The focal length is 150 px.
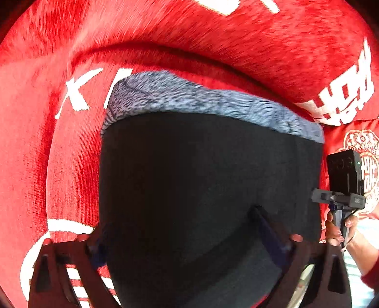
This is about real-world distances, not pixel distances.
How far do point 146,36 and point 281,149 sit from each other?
0.190 m

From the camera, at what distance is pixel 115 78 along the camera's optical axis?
0.437 ft

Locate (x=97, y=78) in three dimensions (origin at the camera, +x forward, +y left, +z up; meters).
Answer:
(0.128, 0.102, 0.085)

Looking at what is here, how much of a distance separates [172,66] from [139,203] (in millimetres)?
152

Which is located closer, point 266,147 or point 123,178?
point 123,178

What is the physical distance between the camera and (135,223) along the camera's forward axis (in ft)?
0.287

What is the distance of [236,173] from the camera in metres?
0.123

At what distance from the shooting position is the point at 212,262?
0.096m

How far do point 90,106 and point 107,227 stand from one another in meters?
0.117

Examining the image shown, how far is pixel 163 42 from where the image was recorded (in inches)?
4.86

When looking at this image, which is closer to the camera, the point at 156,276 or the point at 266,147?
the point at 156,276

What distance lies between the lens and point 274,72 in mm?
150

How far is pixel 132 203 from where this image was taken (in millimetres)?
90

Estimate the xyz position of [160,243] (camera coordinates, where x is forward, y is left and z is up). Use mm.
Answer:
(89, 21, -62)

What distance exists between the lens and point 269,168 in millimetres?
139

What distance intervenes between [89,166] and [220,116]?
0.437 ft

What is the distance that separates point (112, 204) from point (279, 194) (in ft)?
0.521

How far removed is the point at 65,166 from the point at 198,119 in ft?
0.448

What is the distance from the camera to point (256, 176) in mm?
130

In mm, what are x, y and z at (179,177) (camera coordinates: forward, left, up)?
(105, 8, -16)

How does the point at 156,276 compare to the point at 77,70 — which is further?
the point at 77,70
